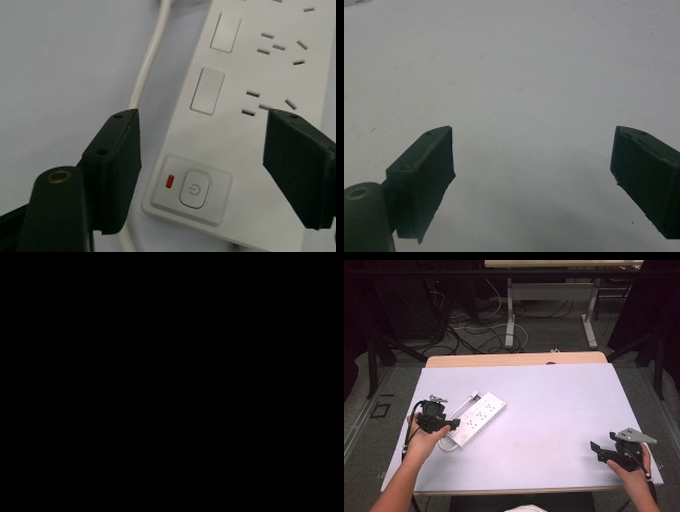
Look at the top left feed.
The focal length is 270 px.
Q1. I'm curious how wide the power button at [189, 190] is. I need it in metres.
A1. Best guess: 0.013 meters.

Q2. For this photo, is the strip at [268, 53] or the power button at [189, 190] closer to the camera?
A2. The nearer one is the power button.

